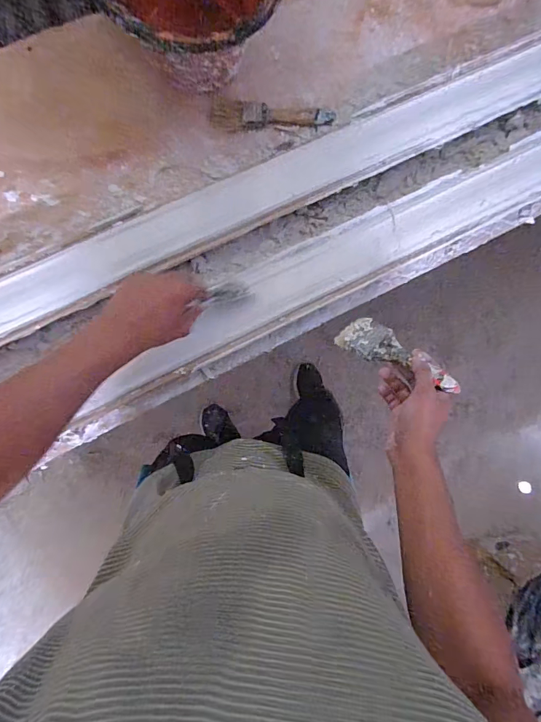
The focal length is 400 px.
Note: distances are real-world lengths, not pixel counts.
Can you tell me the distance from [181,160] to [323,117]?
9.49 inches

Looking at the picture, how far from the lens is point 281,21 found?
0.663 m

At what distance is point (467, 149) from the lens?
691 mm

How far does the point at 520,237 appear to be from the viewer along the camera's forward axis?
1.610 metres

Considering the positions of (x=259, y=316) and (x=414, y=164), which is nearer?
(x=259, y=316)

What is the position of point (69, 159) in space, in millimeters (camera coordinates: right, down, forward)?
(-318, -318, 633)

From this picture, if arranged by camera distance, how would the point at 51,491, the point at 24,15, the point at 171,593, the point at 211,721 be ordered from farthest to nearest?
the point at 51,491, the point at 24,15, the point at 171,593, the point at 211,721

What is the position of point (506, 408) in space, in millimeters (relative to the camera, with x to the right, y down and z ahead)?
(912, 182, 1550)

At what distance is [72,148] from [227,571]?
0.661m

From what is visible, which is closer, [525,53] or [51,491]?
[525,53]

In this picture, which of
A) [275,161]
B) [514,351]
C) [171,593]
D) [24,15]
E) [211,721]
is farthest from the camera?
[514,351]

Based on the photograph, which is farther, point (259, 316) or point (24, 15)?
point (24, 15)

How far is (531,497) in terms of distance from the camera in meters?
1.520

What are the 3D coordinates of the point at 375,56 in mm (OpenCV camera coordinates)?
(180, -519, 684)

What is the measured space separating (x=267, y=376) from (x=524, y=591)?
102.7 cm

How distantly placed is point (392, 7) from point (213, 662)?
93.0 cm

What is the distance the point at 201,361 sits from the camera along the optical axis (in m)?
0.594

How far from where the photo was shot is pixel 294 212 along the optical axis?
2.113 feet

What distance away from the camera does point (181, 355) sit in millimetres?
579

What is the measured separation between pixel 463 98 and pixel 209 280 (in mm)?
504

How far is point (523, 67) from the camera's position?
0.655 m

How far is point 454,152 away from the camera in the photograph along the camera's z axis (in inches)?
27.14

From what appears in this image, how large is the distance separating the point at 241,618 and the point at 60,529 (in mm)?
1405
